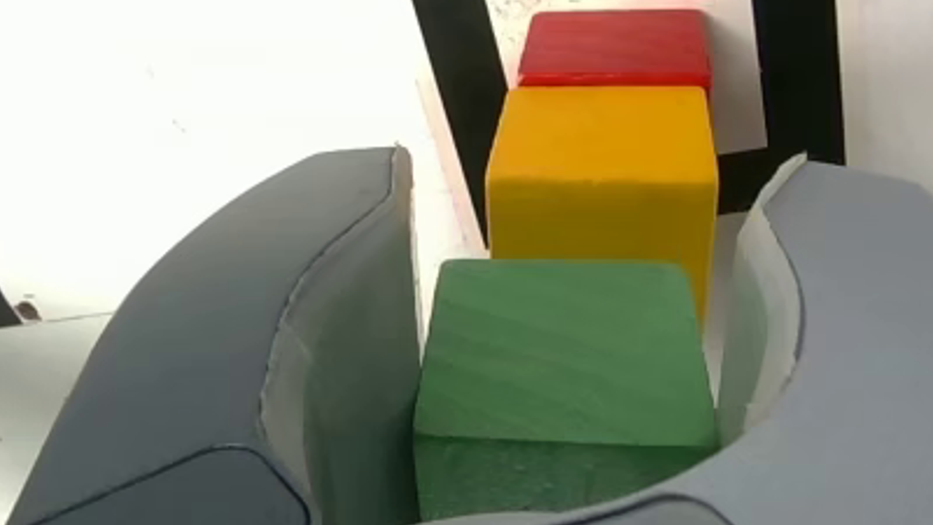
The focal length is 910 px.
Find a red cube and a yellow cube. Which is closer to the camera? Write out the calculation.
Red cube: at (572, 47), depth ≈ 20.3 cm
Yellow cube: at (598, 169), depth ≈ 16.2 cm
Compare the depths: 16.2 < 20.3
Answer: yellow cube
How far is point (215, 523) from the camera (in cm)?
7.0
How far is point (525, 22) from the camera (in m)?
0.23
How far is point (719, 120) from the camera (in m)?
0.23
